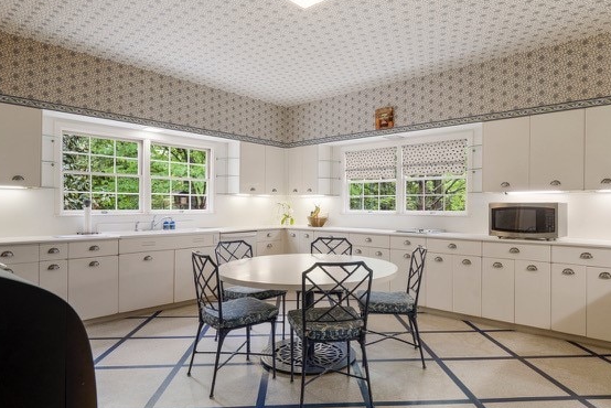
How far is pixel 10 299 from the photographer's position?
0.44m

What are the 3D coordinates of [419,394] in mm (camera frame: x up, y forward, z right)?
(-1300, 2504, 782)

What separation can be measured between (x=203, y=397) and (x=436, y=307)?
2.81 metres

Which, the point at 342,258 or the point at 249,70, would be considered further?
the point at 249,70

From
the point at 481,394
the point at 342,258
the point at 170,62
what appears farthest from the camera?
the point at 170,62

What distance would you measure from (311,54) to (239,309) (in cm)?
283

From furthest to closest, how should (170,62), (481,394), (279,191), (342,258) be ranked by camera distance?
(279,191) → (170,62) → (342,258) → (481,394)

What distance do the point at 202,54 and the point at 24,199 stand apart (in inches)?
95.7

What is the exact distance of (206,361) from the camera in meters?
3.11

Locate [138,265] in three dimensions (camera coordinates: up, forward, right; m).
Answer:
(-0.70, 4.33, -1.89)

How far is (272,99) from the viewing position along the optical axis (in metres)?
5.93

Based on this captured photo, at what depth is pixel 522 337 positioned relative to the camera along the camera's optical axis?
3537 millimetres

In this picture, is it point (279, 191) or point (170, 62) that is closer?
point (170, 62)

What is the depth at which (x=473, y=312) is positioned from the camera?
157 inches

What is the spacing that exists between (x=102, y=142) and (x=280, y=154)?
260 cm

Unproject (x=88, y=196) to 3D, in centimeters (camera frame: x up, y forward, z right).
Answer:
(9, 463, -261)

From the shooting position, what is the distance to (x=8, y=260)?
352cm

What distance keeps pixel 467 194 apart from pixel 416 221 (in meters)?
0.79

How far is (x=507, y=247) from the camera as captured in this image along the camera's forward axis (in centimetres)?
376

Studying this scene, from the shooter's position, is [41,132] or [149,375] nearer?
[149,375]

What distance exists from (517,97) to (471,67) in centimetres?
67

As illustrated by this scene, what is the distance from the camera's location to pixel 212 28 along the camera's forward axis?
3.52m

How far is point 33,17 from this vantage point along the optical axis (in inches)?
134
